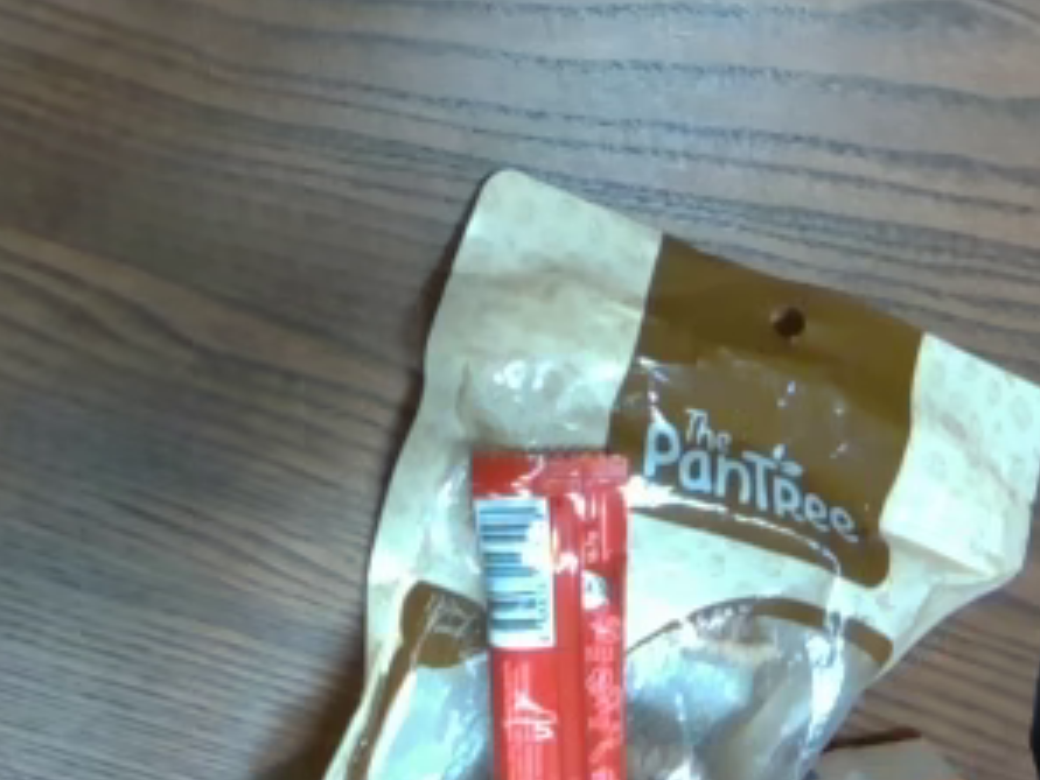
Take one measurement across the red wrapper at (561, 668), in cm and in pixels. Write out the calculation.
Physical span ≈ 2.8 cm
Opposite edges: (491, 668), (621, 668)
Apparent span = 621 - 491 = 130 px
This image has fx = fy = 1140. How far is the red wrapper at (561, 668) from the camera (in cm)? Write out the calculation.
Distance from the camera = focal length · physical span / apparent span = 1140 · 2.8 / 130 = 24.6 cm
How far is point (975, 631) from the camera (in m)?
0.290
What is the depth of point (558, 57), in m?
0.261
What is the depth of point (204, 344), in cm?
26.6
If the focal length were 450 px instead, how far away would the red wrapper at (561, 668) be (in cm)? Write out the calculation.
Distance from the camera = focal length · physical span / apparent span = 450 · 2.8 / 130 = 9.7 cm
